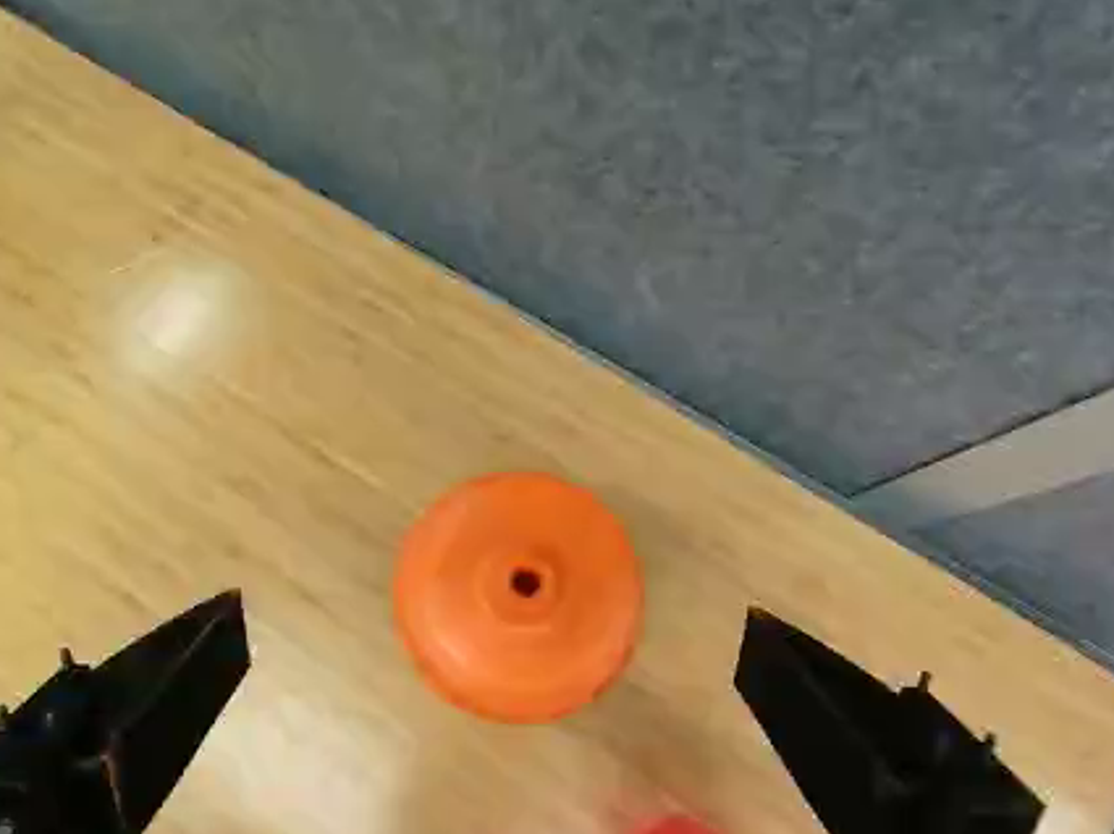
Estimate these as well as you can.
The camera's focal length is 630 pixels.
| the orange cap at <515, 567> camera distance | 0.16 meters |
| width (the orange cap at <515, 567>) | 0.07 meters |
